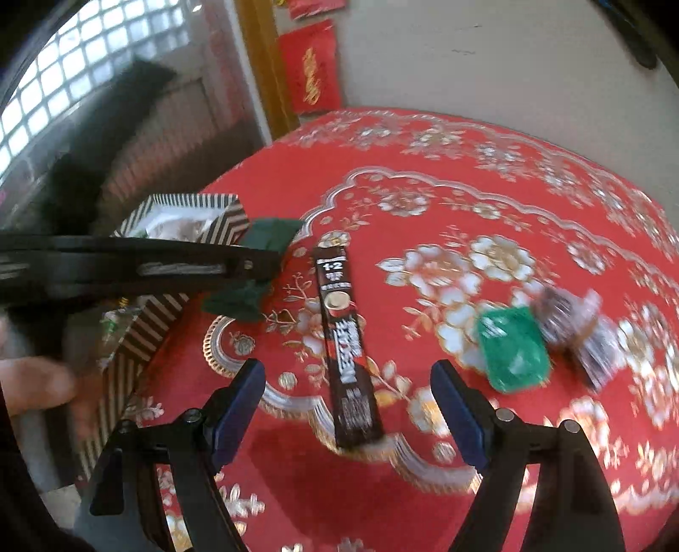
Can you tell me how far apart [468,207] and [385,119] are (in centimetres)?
32.0

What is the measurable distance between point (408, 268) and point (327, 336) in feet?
0.27

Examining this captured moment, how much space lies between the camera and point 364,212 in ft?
0.80

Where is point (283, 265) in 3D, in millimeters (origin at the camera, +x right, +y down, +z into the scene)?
(-53, -23, 214)

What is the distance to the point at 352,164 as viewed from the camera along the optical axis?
31.1 cm

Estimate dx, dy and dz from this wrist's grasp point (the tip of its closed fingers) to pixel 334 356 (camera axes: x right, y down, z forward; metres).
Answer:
(-0.008, 0.000, 0.019)

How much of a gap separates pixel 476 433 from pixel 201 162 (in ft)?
2.26

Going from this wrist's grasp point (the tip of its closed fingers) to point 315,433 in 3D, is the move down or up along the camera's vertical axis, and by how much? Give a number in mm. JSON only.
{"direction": "down", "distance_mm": 43}

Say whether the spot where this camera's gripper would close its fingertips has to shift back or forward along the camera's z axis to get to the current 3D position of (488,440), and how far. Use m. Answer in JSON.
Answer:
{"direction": "back", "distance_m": 0.067}

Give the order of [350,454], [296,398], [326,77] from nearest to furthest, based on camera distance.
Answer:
[350,454] < [296,398] < [326,77]

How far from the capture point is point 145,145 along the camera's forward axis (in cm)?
35.8

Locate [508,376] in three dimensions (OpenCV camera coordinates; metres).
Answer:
(0.088, 0.046, 0.118)

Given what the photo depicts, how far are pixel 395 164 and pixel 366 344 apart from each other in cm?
24.3

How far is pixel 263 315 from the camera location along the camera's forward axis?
7.31 inches

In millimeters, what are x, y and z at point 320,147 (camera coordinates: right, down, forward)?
(-41, -231, 368)

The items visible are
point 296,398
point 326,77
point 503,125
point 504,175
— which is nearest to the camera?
point 296,398

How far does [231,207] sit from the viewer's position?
222 mm

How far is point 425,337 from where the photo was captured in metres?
0.16

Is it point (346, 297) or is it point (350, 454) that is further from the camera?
point (346, 297)

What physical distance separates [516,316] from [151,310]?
26.5cm

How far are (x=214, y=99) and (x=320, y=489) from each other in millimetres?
727

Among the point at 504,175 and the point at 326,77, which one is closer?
the point at 504,175

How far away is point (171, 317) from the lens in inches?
7.44

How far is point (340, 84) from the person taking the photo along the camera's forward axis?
1.591 feet

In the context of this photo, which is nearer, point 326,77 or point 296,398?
point 296,398

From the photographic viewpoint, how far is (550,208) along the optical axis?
0.22 m

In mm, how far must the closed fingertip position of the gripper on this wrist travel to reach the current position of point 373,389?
29
